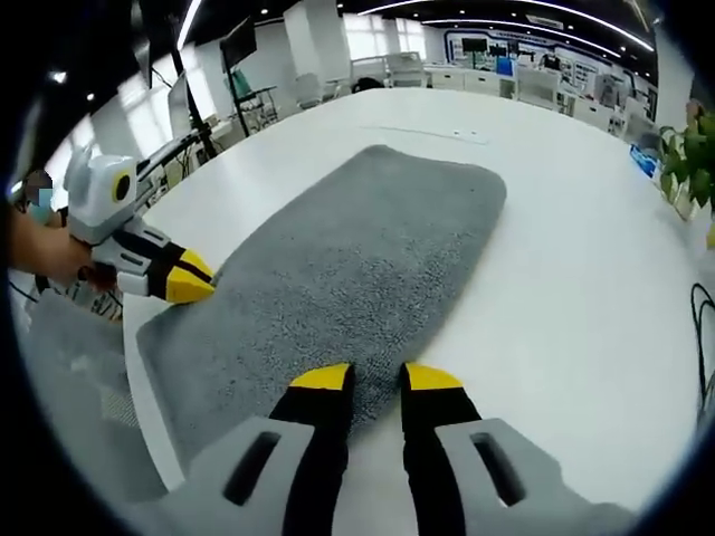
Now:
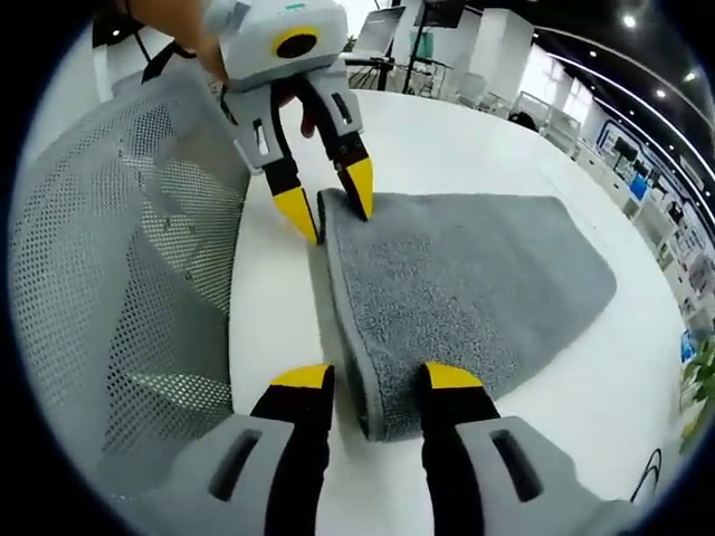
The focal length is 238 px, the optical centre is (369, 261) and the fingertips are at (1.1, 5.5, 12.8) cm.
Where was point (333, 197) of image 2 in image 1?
[148, 328]
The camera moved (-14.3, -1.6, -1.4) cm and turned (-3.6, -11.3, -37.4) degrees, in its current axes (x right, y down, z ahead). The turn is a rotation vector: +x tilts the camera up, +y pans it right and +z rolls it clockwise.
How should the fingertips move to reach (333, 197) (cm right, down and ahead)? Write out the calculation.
In image 1: (148, 328)
Lens distortion: too large to triangulate
Depth: about 19.6 cm
Right of the camera: about -3.1 cm
Down from the camera: about -5.5 cm
From the fingertips = (right, down, depth) - fingertips = (-3.1, -5.5, 19.6) - (1.1, 5.5, 12.8) = (-4.2, -11.0, 6.8) cm
Between the fingers? no
